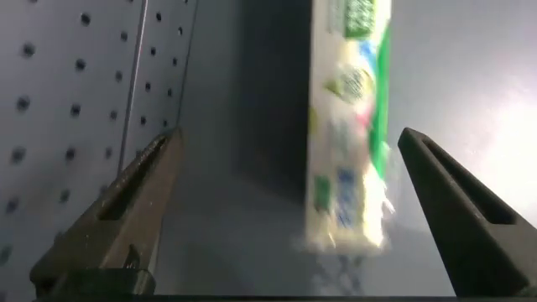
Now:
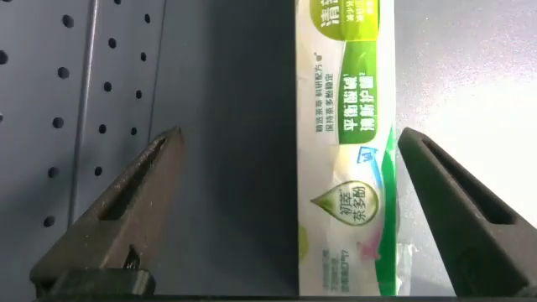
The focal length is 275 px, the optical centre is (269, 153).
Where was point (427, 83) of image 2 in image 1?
[427, 21]
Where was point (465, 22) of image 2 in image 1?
out of view
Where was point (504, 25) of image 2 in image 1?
out of view
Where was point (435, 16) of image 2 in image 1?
out of view
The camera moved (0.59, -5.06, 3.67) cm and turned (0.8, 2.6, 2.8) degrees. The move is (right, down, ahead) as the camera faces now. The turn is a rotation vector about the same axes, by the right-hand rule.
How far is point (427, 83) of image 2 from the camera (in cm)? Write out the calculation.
Match in image 1: (427, 21)
Lens distortion: small
Without the rotation = (427, 21) rotated by (-0.8, -2.6, -2.8) degrees = (404, 22)
Parallax in y = 22 - 83 = -61 px
Pixels from centre = 22 - 153 = -131 px
Depth = (focal length * move down - pixels from centre * move ahead) / parallax = (275 * (-5.06) - (-131) * 3.67) / (-61) = (-1391.5 - (-480.77)) / (-61) = -910.73 / (-61) = 14.9 cm
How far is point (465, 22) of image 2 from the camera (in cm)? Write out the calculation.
Match in image 1: out of view, so can't triangulate
Estimated depth: about 14.4 cm
